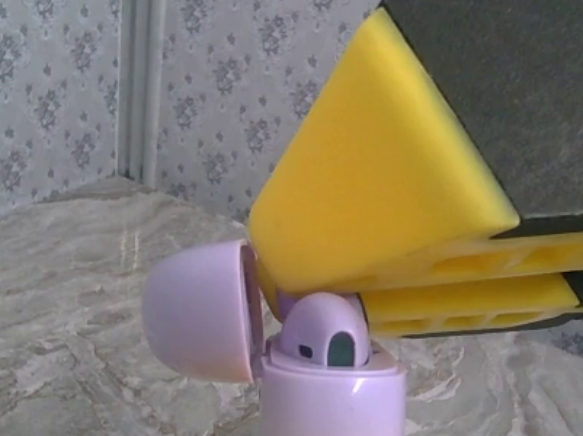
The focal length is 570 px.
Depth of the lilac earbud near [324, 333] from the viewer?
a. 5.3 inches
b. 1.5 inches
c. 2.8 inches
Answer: c
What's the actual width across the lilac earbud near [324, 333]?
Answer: 0.5 inches.
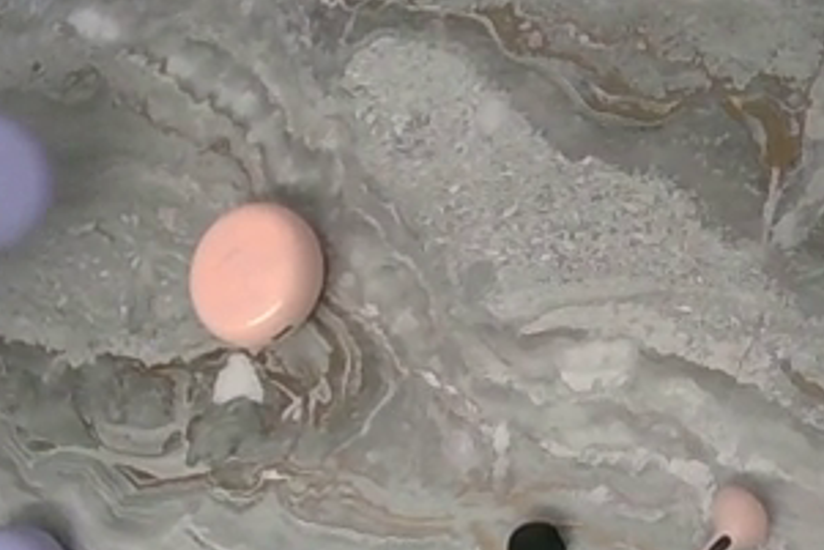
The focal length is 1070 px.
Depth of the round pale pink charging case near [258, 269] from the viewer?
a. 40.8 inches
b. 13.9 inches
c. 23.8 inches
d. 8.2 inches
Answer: b
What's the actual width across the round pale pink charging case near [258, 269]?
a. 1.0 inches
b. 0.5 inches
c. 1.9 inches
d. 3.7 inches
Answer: c
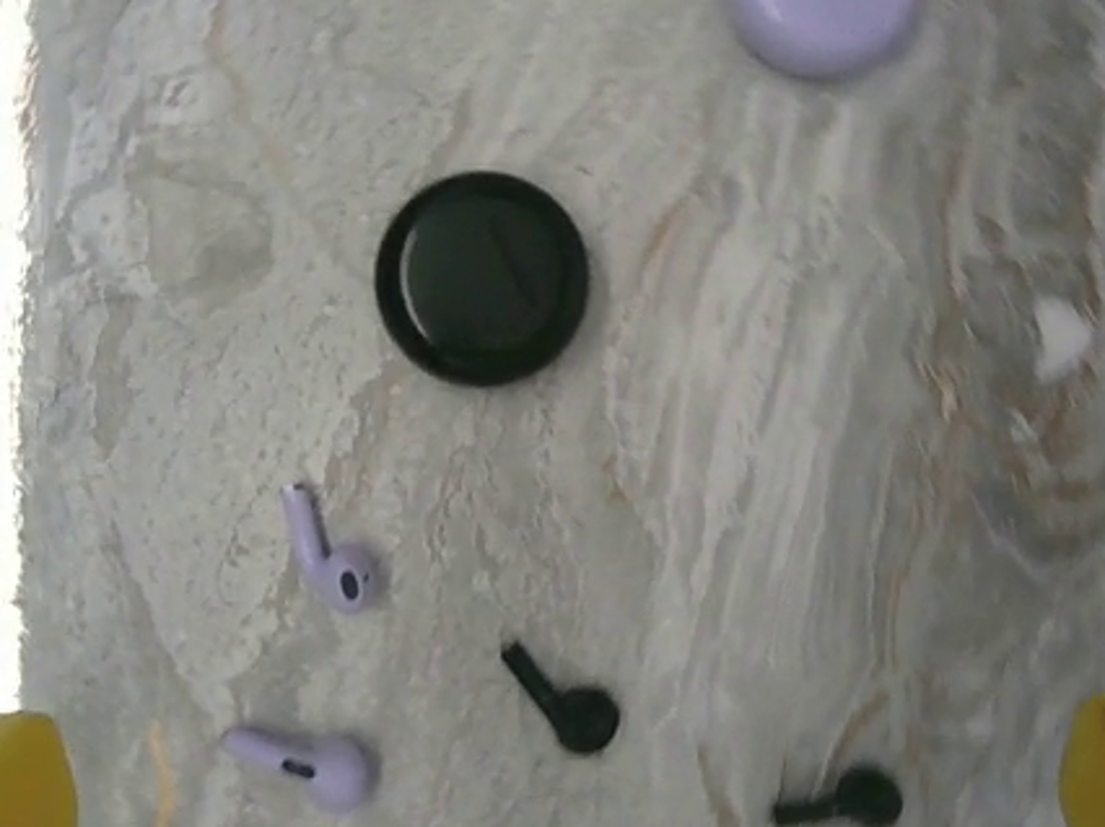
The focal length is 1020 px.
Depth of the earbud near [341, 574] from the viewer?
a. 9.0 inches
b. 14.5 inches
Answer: a
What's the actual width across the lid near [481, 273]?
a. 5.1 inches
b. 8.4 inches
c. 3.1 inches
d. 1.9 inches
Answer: d
